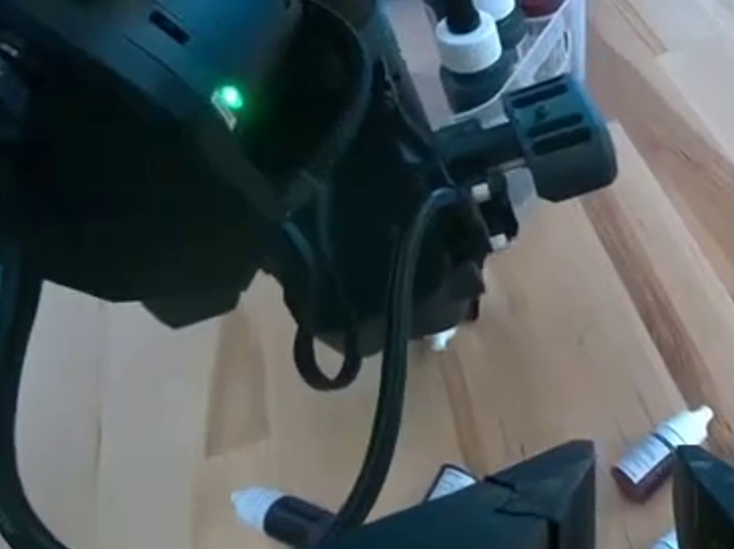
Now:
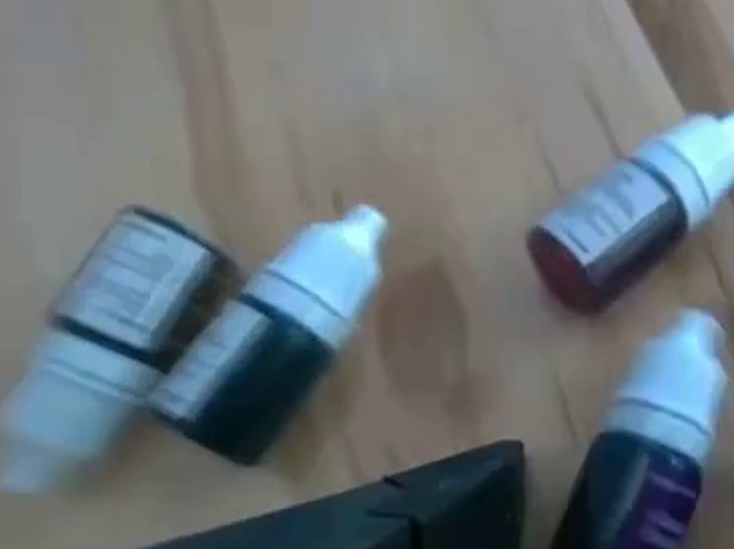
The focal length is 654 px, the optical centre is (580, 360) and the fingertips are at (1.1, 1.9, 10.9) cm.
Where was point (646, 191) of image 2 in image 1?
[660, 449]
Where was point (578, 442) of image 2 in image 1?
out of view
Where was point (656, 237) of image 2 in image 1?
[666, 468]
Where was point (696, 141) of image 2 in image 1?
[681, 425]
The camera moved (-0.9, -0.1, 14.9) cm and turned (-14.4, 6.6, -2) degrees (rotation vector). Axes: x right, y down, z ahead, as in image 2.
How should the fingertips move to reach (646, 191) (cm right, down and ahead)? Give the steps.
Same point in image 1: (660, 449)
Lens distortion: small
Without the rotation = (660, 449) rotated by (14.4, -6.6, 2) degrees = (584, 285)
Disparity in y = 285 − 191 = 94 px
Pixels from centre = 285 − 360 = -75 px
Depth = (focal length × move down − pixels from centre × move ahead) / disparity = (654 × (-0.1) − (-75) × 14.9) / 94 = (-65.4 − (-1117.5)) / 94 = 1052.1 / 94 = 11.2 cm
Right of the camera = (x − centre x) × depth / focal length = (646 − 580) × 11.2 / 654 = 1.1 cm
Down from the camera = (y − centre y) × depth / focal length = (191 − 360) × 11.2 / 654 = -2.9 cm
Offset = (right, down, depth) − fingertips = (1.1, -2.9, 11.2) − (1.1, 1.9, 10.9) = (0.0, -4.8, 0.3) cm
Is that point where the fingertips would close? no
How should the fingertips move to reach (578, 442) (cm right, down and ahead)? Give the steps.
Same point in image 1: out of view, so can't triangulate
Depth ≈ 11.5 cm
Right of the camera = (x − centre x) × depth / focal length = (578 − 580) × 11.5 / 654 = 0.0 cm
Down from the camera = (y − centre y) × depth / focal length = (442 − 360) × 11.5 / 654 = 1.4 cm
Offset = (right, down, depth) − fingertips = (0.0, 1.4, 11.5) − (1.1, 1.9, 10.9) = (-1.1, -0.5, 0.6) cm
Is that point where the fingertips would close? maybe
